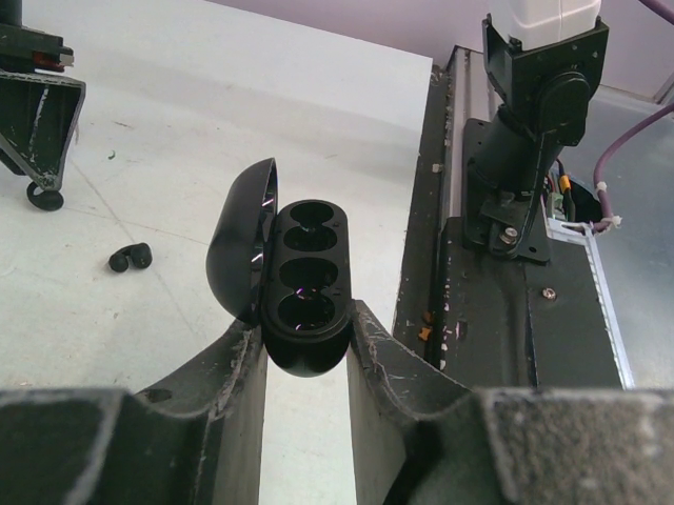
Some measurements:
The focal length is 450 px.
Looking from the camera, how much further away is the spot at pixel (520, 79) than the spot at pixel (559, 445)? 28.2 centimeters
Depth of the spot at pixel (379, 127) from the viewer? 47.2 centimeters
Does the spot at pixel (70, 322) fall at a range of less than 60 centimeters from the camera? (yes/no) yes
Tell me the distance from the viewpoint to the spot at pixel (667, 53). 61.0 centimeters
